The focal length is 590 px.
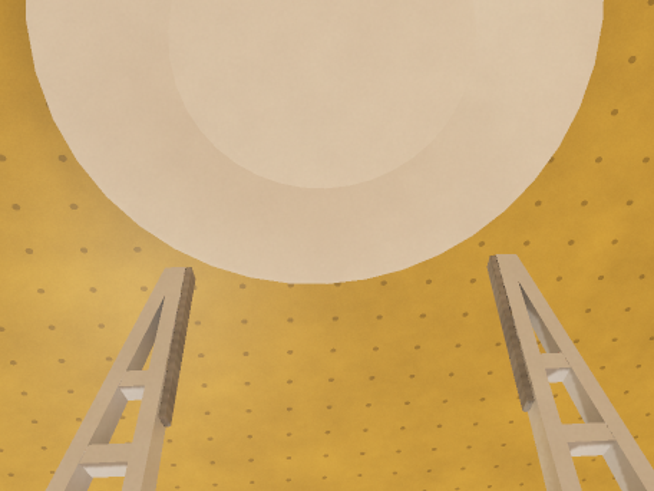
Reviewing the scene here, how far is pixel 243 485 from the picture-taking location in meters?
0.416

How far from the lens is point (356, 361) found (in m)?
0.352

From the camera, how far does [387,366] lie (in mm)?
357

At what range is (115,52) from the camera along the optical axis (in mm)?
225

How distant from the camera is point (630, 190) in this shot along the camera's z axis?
0.969 ft

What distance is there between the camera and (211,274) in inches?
12.02

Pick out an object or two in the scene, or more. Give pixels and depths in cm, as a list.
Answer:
- plate (314,56): 23.8 cm

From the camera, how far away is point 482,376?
371 mm

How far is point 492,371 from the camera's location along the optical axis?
368 millimetres
